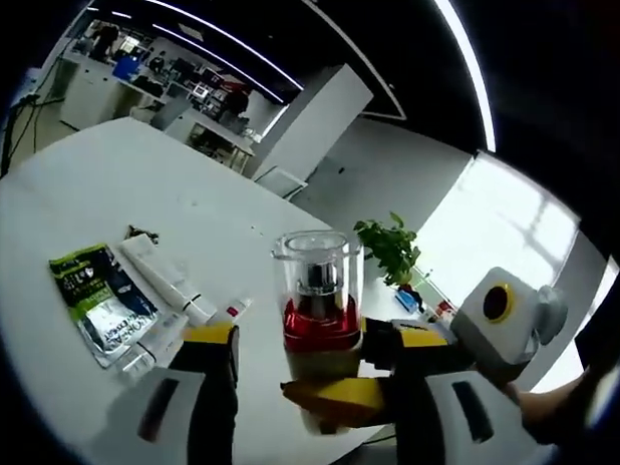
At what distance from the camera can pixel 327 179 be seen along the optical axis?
3.68m

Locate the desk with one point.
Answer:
(110, 183)

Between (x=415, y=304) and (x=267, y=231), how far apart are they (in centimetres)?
93.2

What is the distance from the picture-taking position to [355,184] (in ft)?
10.62

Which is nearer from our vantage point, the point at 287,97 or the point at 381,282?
the point at 381,282

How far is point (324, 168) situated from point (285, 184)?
8.577ft

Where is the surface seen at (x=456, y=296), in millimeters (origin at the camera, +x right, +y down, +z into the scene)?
(1601, 696, 1833)

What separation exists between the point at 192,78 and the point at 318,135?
3.59 meters

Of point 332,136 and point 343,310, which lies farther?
point 332,136

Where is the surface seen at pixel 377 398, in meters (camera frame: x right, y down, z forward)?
(0.031, 0.078, 0.073)

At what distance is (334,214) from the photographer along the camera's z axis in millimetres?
3307

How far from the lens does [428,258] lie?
2207 mm

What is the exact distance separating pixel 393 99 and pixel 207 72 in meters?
4.08

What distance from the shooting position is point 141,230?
0.30m

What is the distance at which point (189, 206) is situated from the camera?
48.0cm

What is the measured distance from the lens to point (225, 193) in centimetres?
71.0

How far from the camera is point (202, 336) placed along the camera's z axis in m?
0.09
